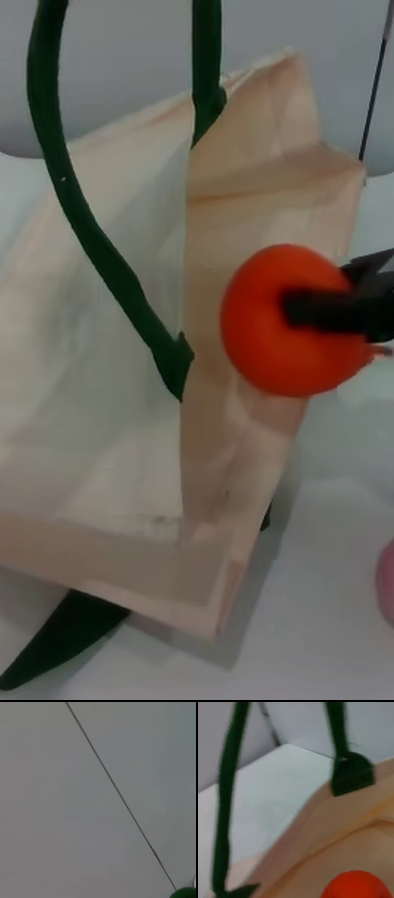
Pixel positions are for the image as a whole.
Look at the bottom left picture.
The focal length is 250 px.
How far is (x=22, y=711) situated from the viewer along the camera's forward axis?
0.325 m

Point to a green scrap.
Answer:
(189, 894)

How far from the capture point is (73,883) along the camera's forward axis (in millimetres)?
390

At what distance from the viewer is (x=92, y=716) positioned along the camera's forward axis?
38.3 centimetres

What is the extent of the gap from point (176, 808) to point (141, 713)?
20.2 centimetres

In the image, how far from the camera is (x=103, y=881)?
1.385 ft

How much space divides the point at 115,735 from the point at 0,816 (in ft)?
0.698

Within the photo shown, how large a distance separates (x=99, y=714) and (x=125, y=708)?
0.055 m

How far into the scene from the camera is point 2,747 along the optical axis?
31.5 cm

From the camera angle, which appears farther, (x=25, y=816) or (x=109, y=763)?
(x=109, y=763)

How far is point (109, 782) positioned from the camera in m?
0.412

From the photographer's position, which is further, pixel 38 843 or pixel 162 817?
pixel 162 817

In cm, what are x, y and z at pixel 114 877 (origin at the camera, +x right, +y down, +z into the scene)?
(2.7, 13.1, 43.4)

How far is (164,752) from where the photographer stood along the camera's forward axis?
1.578 feet

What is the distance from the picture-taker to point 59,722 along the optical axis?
1.159 feet

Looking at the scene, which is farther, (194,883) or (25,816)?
(194,883)

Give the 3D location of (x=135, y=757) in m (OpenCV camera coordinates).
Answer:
(0.065, -0.073, 0.440)

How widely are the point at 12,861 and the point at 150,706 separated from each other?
1.108ft
